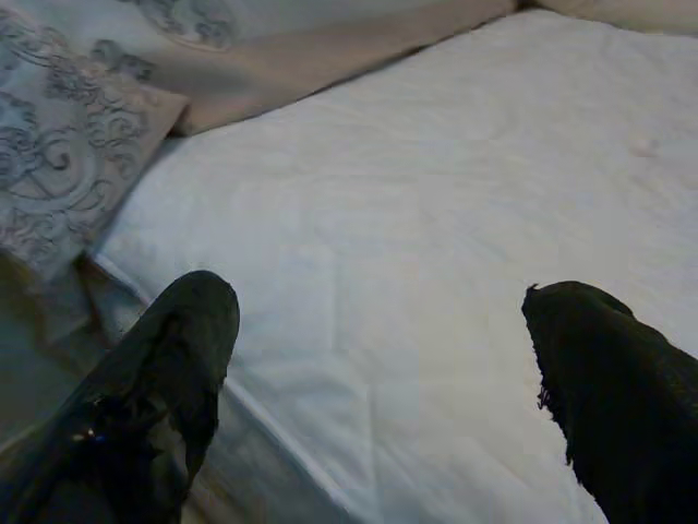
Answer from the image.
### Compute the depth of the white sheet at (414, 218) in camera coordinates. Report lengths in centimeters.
About 43.2 cm from the camera.

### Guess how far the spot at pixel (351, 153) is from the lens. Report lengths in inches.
20.3 in, roughly.

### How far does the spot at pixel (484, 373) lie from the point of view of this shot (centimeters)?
31.2 cm from the camera.

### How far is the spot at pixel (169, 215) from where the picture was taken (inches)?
I'd estimate 16.7 in.

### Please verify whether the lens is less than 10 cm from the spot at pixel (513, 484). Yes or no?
no

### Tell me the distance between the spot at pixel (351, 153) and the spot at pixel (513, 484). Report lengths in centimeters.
Looks like 37.5 cm.

